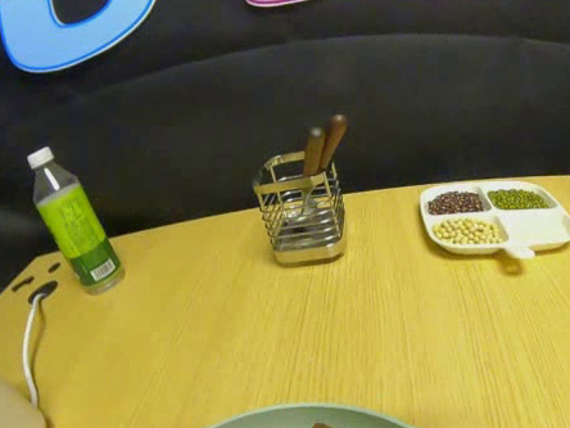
From the lens, the wooden table at pixel (520, 339) is about 10 inches away.
Comparing the point at (362, 229) with the point at (292, 151), the nearer to the camera is the point at (362, 229).
The distance between the lens and the point at (144, 222) is 27 inches.
